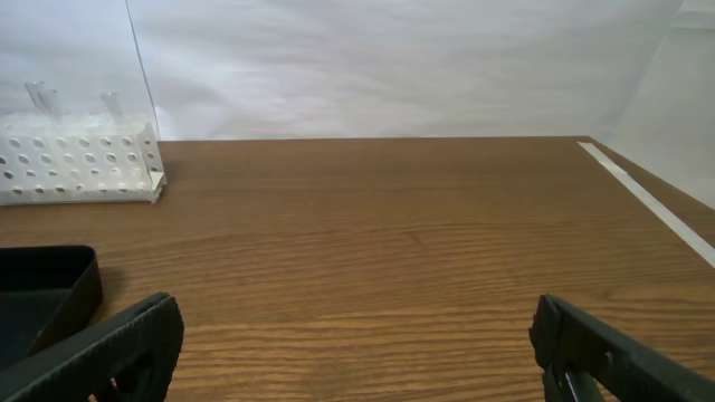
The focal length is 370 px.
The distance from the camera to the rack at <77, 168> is 403mm.
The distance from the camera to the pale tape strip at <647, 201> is 502mm.
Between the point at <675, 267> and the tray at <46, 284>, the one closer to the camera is the tray at <46, 284>.
